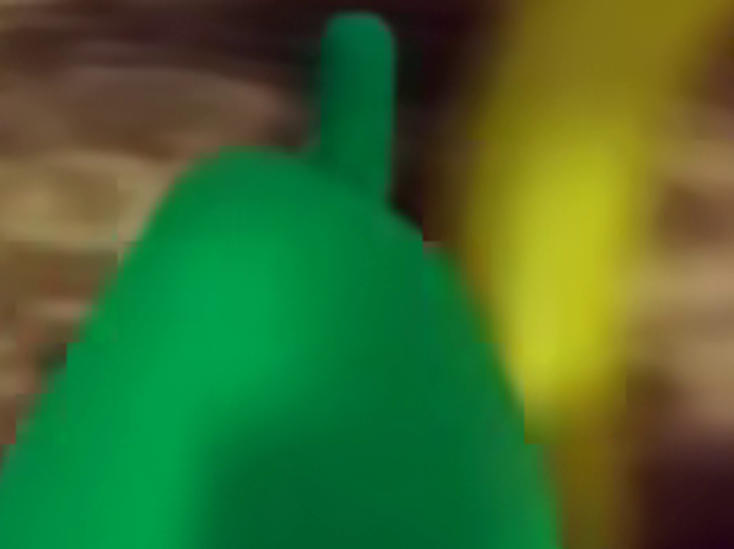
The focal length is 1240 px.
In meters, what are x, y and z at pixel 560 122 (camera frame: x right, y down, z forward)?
(0.028, -0.022, 0.178)

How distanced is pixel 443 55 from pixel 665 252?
52mm

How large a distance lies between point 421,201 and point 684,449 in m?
0.064

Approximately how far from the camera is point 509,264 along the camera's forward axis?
0.587 ft

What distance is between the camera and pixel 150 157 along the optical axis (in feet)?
0.689

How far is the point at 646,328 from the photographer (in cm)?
21.3

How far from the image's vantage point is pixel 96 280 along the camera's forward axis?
21.1cm

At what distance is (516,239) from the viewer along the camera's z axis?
17.9 centimetres

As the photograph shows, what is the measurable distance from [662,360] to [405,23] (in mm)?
74

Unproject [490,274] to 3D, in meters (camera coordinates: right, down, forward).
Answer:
(0.018, 0.000, 0.180)

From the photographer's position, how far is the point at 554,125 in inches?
7.01

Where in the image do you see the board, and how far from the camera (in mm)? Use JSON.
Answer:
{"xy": [1, 87], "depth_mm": 208}

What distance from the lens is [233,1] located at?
0.210 m

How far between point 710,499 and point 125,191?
11.7 centimetres

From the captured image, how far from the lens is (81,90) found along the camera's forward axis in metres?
0.209
